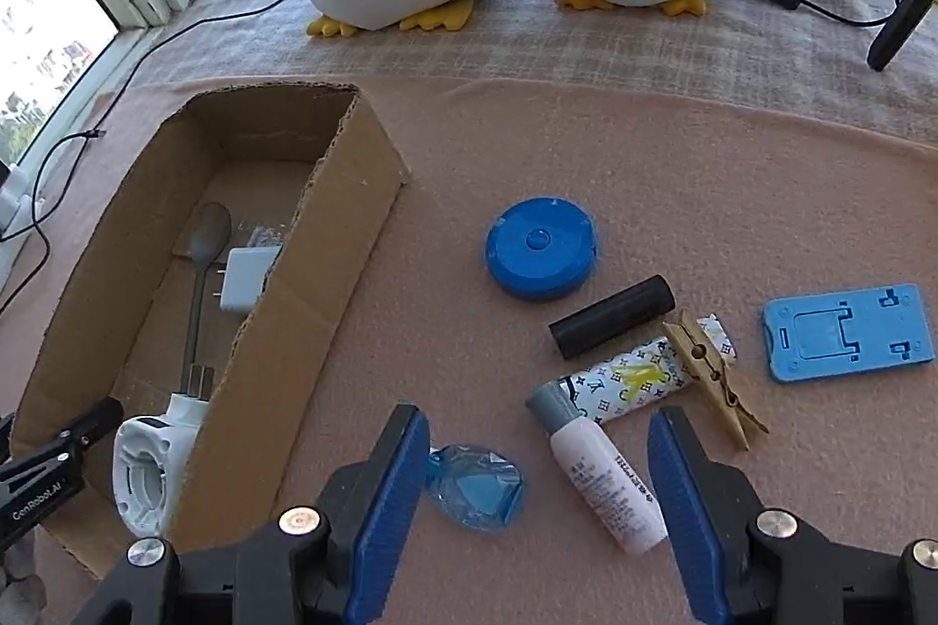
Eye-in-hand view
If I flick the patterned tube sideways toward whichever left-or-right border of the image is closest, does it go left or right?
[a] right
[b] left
a
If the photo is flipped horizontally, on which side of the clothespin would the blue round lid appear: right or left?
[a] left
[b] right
b
